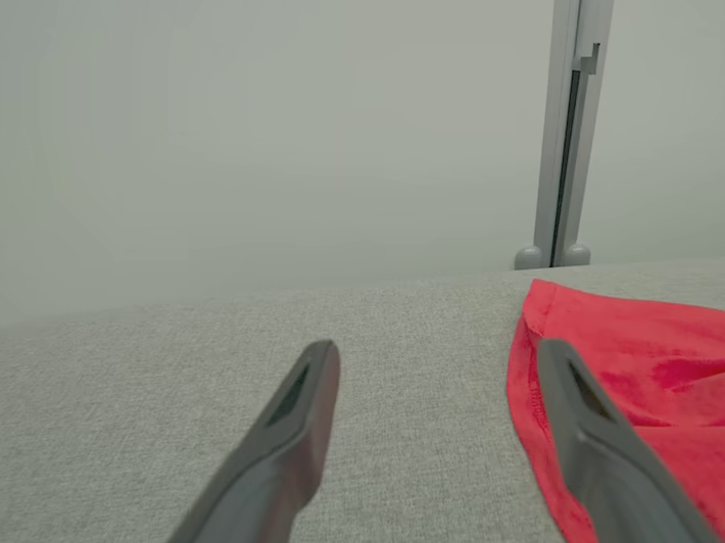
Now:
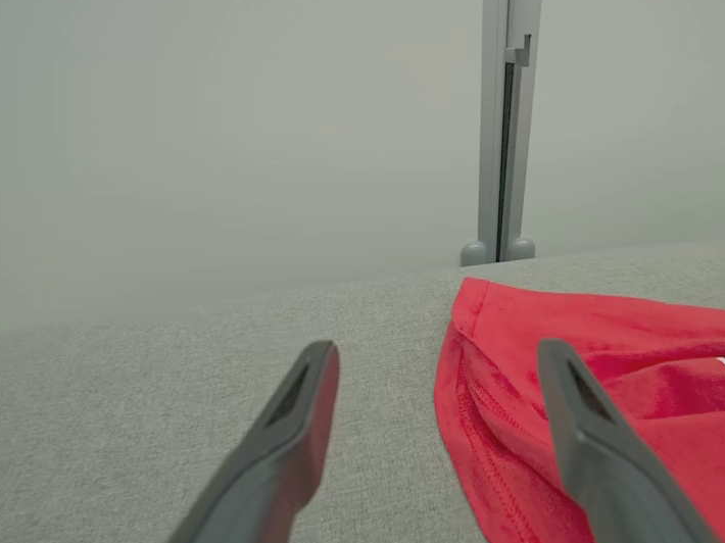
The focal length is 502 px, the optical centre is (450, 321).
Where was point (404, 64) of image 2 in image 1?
[473, 71]
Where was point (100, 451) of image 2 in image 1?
[197, 420]
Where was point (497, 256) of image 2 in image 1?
[551, 262]
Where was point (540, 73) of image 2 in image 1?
[607, 82]
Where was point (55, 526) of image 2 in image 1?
[160, 484]
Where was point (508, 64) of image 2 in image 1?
[574, 72]
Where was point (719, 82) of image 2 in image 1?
out of view
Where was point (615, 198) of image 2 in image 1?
[675, 209]
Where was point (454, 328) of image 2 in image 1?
[526, 326]
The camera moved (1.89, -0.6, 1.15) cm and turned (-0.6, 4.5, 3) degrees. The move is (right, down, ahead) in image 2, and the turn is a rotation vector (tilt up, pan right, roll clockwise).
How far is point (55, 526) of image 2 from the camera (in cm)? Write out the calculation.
Same point in image 1: (160, 484)
Lens distortion: too large to triangulate
Depth ≈ 19.5 cm
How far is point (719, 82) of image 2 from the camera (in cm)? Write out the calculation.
Same point in image 1: out of view, so can't triangulate
Depth ≈ 67.1 cm
